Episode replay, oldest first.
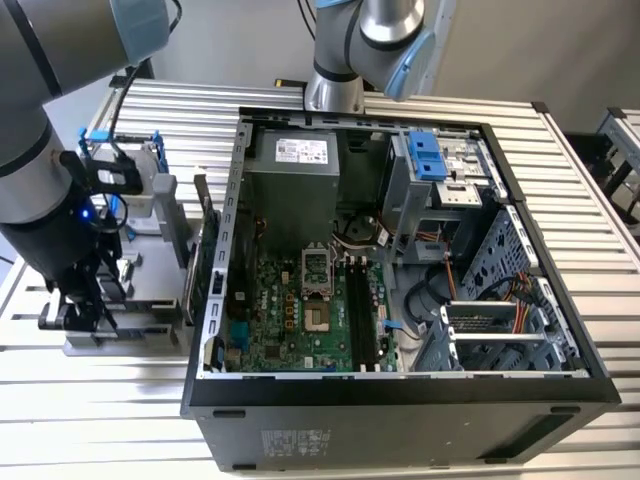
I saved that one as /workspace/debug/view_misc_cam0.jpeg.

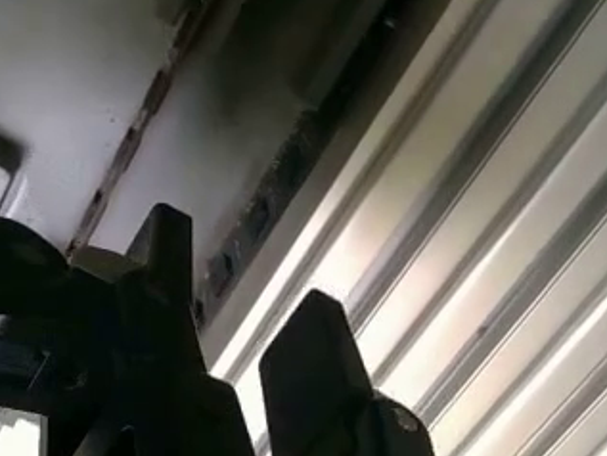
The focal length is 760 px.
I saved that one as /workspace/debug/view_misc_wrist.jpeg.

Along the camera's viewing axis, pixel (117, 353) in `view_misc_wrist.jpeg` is ten centimetres out.
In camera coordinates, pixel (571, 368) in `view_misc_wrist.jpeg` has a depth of twenty-four centimetres.
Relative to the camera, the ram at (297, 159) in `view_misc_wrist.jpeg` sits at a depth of eighteen centimetres.
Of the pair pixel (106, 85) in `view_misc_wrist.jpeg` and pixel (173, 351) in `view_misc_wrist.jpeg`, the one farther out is pixel (106, 85) in `view_misc_wrist.jpeg`.
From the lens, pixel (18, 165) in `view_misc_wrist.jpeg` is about eighteen centimetres away.
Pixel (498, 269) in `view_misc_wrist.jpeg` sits twenty-two centimetres from the camera.
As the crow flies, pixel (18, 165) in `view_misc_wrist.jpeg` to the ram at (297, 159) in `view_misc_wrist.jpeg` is seven centimetres.
